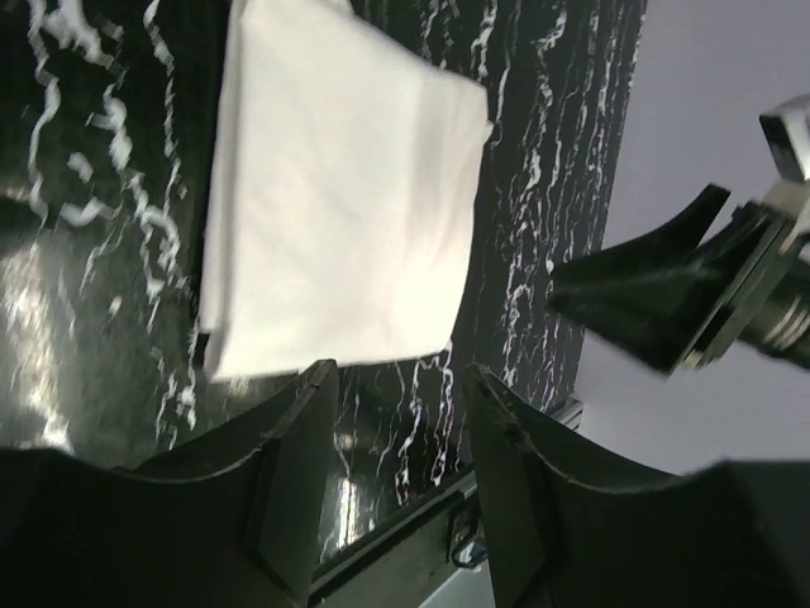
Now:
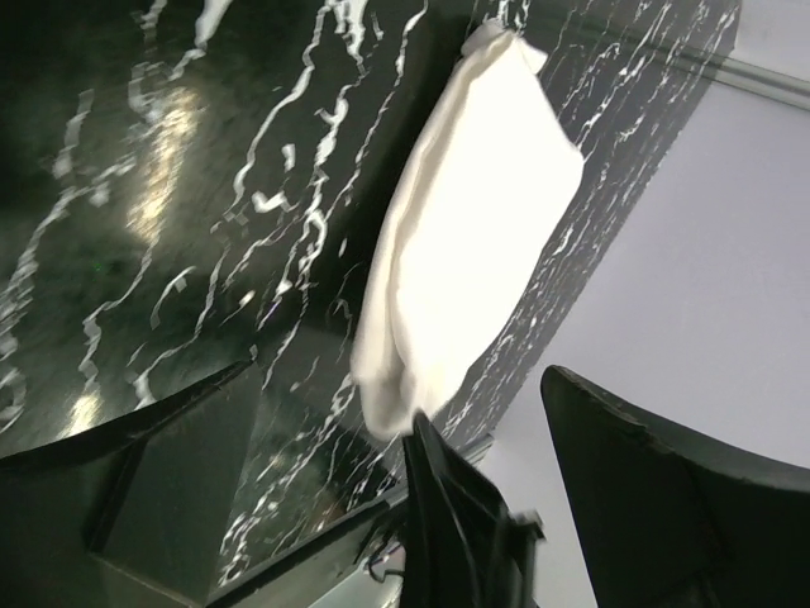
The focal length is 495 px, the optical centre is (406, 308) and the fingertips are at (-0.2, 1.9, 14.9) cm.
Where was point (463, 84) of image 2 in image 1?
[237, 26]
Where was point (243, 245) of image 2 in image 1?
[78, 257]
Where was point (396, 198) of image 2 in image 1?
[215, 168]
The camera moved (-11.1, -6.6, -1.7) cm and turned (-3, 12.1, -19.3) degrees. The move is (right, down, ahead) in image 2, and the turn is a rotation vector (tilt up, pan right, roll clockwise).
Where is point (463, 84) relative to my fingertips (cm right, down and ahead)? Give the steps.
Same point in image 1: (237, 26)
Lens distortion: small
With the camera's turn undone = (237, 26) rotated by (3, -12.1, 19.3) degrees = (228, -98)
Parallax in x = 228 - 463 = -235 px
Pixels from centre = 228 - 406 = -178 px
Depth = (focal length * move right - pixels from centre * move ahead) / parallax = (495 * (-11.1) - (-178) * (-1.7)) / (-235) = (-5494.5 - 302.6) / (-235) = -5797.1 / (-235) = 24.7 cm
Right of the camera = (x - centre x) * depth / focal length = (463 - 406) * 24.7 / 495 = 2.8 cm
Down from the camera = (y - centre y) * depth / focal length = (84 - 308) * 24.7 / 495 = -11.2 cm
Offset = (right, down, depth) - fingertips = (2.8, -11.2, 24.7) - (-0.2, 1.9, 14.9) = (3.0, -13.1, 9.8) cm
Between the fingers? no
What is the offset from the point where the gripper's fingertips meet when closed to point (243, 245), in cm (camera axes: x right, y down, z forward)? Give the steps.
Same point in image 1: (78, 257)
Lens distortion: small
With the camera's turn undone = (78, 257) rotated by (3, -12.1, 19.3) degrees = (-54, 72)
Parallax in x = -54 - 243 = -297 px
Pixels from centre = -54 - 406 = -460 px
Depth = (focal length * move right - pixels from centre * move ahead) / parallax = (495 * (-11.1) - (-460) * (-1.7)) / (-297) = (-5494.5 - 782) / (-297) = -6276.5 / (-297) = 21.1 cm
Right of the camera = (x - centre x) * depth / focal length = (243 - 406) * 21.1 / 495 = -6.9 cm
Down from the camera = (y - centre y) * depth / focal length = (245 - 308) * 21.1 / 495 = -2.7 cm
Offset = (right, down, depth) - fingertips = (-6.9, -2.7, 21.1) - (-0.2, 1.9, 14.9) = (-6.7, -4.6, 6.2) cm
Between the fingers? no
